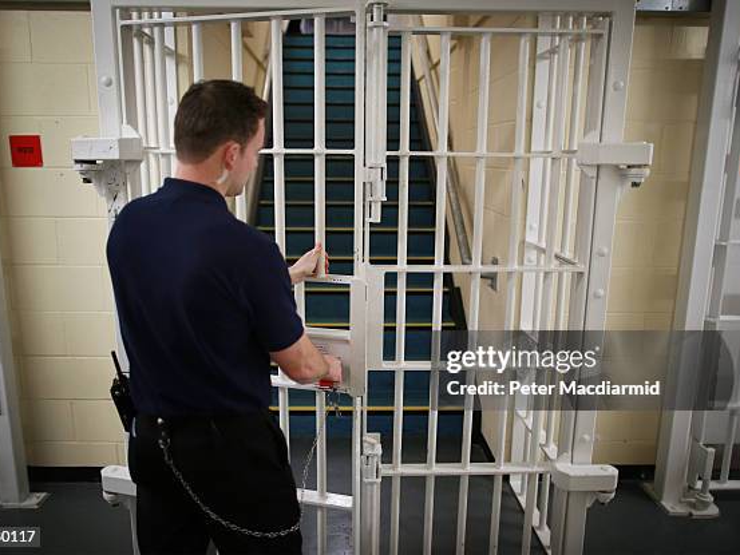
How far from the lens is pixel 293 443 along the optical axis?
297 centimetres

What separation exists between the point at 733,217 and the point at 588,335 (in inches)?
50.4

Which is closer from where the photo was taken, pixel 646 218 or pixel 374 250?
pixel 646 218

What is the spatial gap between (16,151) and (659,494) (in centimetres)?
341

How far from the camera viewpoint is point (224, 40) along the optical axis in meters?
3.21

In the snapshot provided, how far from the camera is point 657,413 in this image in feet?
8.91

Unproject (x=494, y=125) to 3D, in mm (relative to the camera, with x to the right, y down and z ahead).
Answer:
(660, -811, 2866)

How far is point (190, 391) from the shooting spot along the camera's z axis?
4.03 ft

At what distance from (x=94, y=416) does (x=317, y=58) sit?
6.95 feet

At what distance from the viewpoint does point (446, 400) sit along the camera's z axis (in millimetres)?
2764

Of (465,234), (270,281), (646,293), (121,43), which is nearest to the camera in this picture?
(270,281)

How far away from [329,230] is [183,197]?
84.6 inches

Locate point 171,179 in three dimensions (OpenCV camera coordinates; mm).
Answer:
(-458, -226, 1228)

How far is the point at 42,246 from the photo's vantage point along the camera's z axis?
2.49m

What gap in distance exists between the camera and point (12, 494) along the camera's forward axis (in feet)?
8.11

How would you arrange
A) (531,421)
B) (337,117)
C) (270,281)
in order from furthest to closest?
1. (337,117)
2. (531,421)
3. (270,281)

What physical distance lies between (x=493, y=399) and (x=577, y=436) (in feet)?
2.63

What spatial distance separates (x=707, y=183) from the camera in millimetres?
2374

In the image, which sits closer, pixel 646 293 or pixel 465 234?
pixel 646 293

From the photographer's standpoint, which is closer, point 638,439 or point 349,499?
point 349,499

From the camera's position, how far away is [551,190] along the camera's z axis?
1884 mm

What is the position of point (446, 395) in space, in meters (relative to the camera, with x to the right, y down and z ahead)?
(0.33, 0.51, 2.35)

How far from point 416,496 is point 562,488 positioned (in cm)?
98
